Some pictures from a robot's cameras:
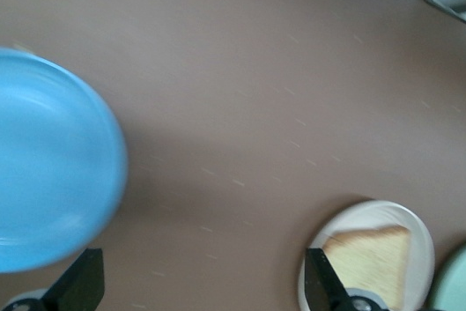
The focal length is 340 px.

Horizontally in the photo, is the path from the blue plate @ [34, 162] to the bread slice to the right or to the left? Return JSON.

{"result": "right"}

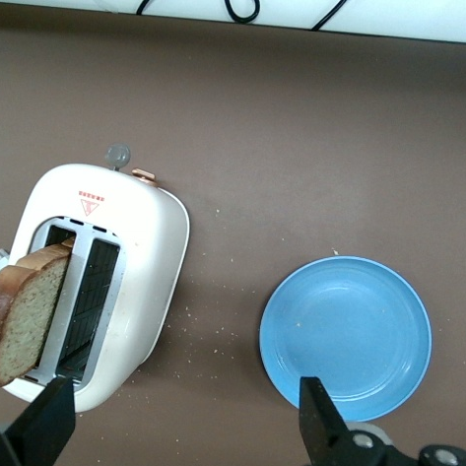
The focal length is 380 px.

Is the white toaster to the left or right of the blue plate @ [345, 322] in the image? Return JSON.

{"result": "left"}

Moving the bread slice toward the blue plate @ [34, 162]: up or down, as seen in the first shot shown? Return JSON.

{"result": "up"}

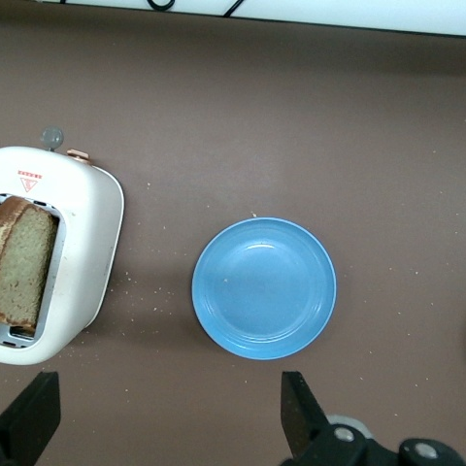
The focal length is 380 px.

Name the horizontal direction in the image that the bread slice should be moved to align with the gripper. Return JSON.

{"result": "right"}

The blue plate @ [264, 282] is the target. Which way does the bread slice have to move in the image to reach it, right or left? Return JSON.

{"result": "right"}

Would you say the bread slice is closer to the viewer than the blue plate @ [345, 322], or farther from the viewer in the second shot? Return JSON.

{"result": "closer"}

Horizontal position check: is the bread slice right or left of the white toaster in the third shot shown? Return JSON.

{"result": "left"}

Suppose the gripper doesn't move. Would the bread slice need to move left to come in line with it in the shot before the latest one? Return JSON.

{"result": false}

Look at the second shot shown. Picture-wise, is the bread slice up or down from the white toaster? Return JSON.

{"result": "down"}

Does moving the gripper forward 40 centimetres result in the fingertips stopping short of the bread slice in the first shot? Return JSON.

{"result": false}

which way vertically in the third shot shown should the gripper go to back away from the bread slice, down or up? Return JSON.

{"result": "down"}

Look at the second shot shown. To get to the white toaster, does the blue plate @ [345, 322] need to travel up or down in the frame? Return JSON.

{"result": "up"}

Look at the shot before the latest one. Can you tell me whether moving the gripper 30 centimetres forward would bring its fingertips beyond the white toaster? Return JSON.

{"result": true}

